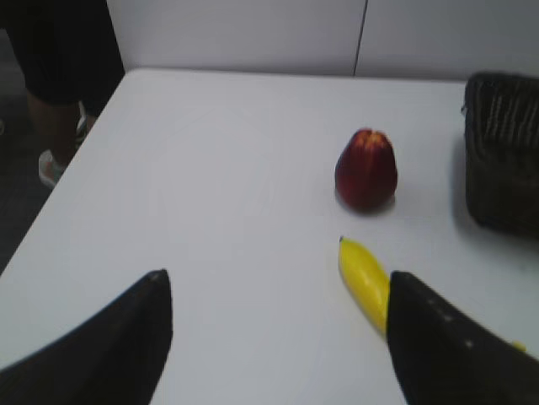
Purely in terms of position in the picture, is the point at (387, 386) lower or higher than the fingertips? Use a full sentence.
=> In the picture, the point at (387, 386) appears lower than the fingertips.
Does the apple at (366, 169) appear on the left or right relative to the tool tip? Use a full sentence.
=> The apple at (366, 169) is positioned to the gripper's right.
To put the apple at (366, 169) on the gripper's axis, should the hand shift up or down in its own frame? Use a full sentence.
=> For pointing at the apple at (366, 169), the required vertical shift in the tool frame is down.
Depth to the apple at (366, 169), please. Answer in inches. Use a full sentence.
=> The camera sees the apple at (366, 169) at a depth of 17.3 inches.
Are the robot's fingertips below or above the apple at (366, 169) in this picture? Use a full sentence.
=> In the picture, the robot's fingertips are below the apple at (366, 169).
